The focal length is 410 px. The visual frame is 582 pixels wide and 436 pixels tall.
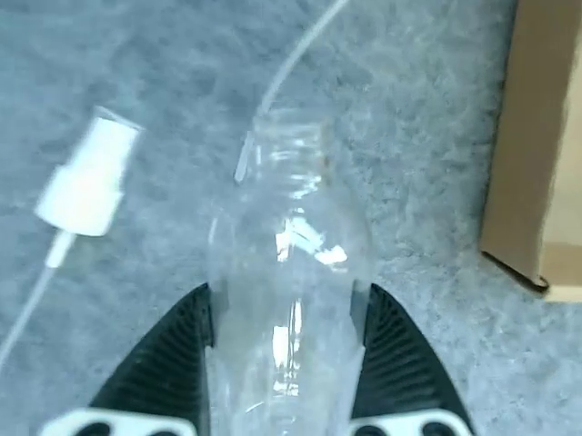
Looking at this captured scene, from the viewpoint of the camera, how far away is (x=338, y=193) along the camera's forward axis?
0.155 meters

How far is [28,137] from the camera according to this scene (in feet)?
0.477

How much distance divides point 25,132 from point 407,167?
0.462 feet

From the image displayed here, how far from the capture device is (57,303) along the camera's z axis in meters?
0.158

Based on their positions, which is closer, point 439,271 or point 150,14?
point 150,14

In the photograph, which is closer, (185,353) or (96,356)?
(185,353)

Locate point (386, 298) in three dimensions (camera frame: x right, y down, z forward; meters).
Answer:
(0.025, 0.023, 0.120)

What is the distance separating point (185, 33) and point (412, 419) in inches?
5.43

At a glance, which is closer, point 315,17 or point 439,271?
point 315,17

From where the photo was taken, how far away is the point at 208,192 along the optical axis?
0.156 m

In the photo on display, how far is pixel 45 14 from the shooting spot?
0.139m

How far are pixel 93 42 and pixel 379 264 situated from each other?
13.4 centimetres

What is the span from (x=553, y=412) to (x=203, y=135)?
7.88 inches

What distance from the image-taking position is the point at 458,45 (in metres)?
0.156

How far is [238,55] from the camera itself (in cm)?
14.8

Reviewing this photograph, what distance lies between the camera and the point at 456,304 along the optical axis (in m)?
0.175

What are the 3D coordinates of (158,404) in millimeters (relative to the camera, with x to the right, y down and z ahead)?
(-28, 37, 81)

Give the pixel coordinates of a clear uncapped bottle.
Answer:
[289,228]
